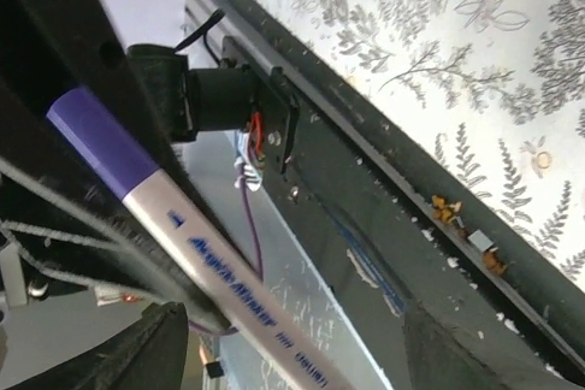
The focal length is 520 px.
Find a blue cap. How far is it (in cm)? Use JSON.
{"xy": [106, 145], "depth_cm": 13.7}
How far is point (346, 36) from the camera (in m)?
0.37
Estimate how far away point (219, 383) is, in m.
0.83
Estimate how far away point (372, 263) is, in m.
0.38
